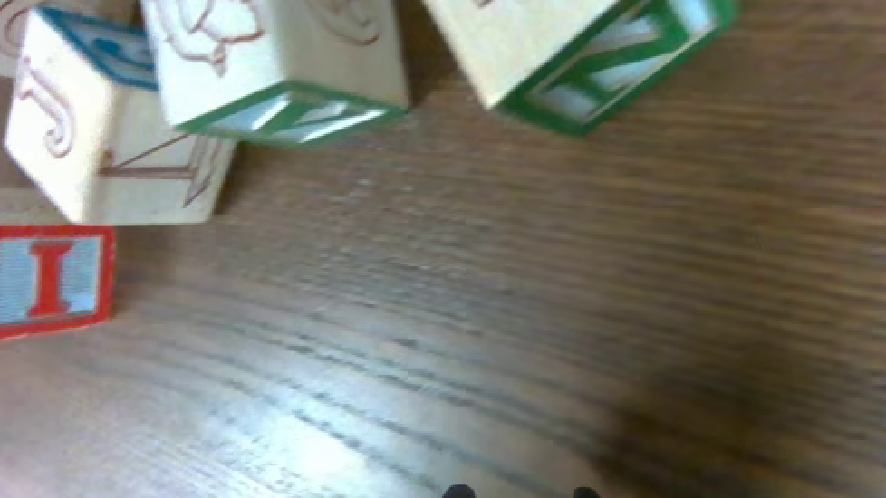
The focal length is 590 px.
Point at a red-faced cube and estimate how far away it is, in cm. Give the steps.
Pixel: (26, 263)
Opposite edges: (29, 191), (29, 334)
Apparent size = 334 - 191 = 143 px
Real size ≈ 3.7 cm
Depth = focal length * real size / apparent size = 590 * 3.7 / 143 = 15.3 cm
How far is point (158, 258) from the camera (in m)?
0.15
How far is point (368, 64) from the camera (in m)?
0.10
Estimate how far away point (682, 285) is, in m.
0.09
